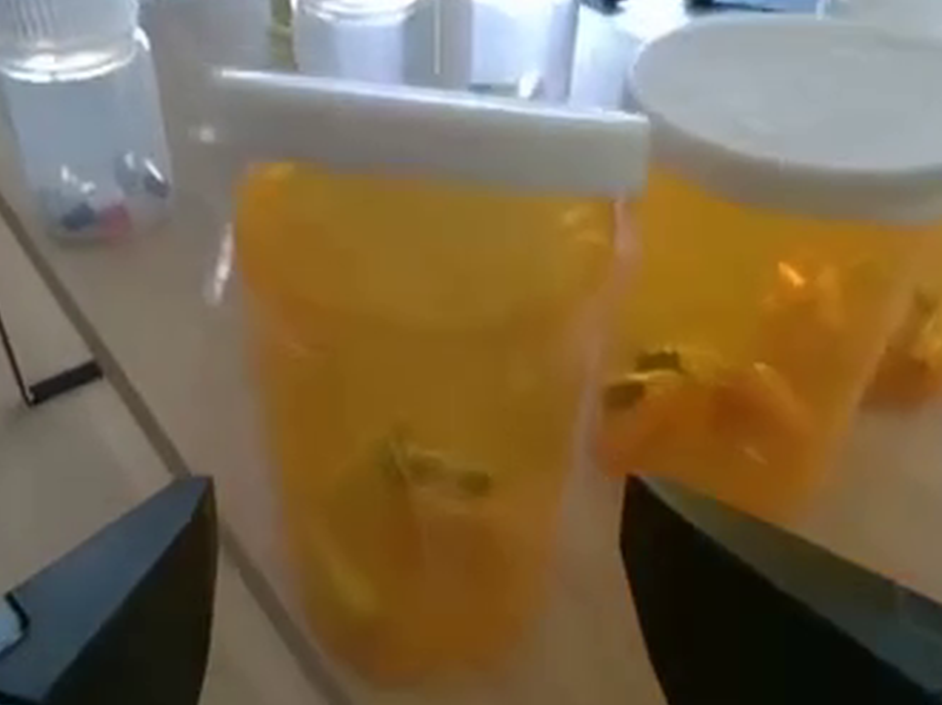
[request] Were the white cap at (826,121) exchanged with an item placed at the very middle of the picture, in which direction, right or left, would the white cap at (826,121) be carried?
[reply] left
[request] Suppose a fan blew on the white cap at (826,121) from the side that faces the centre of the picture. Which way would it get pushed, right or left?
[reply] right
